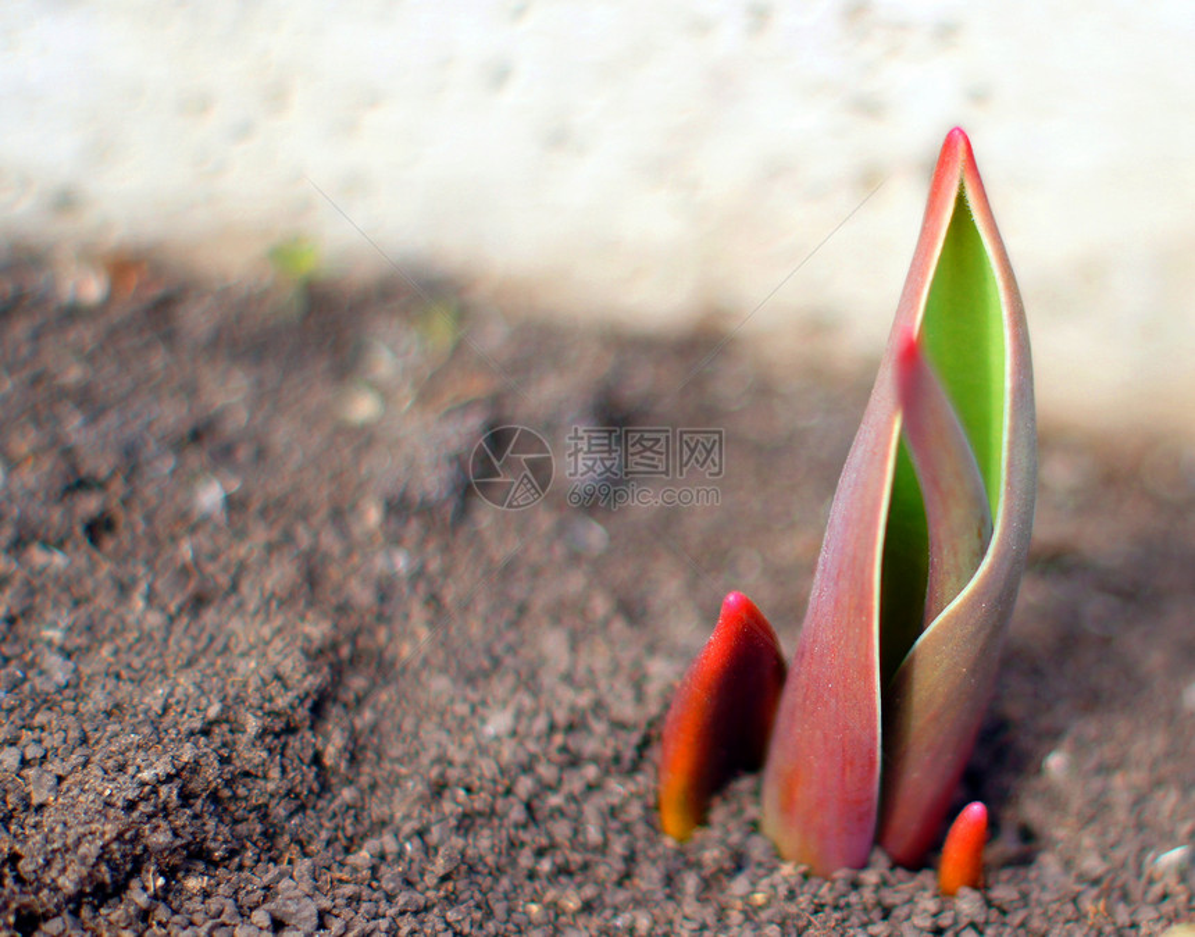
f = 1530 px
* **the tulip sprout located at (888, 580) width:** 30mm
* **approx. length of the tulip sprout located at (888, 580):** 80mm
* **the red leaf tip located at (965, 850) span across:** 5mm
* **the small red shoot located at (719, 715) breadth:** 12mm
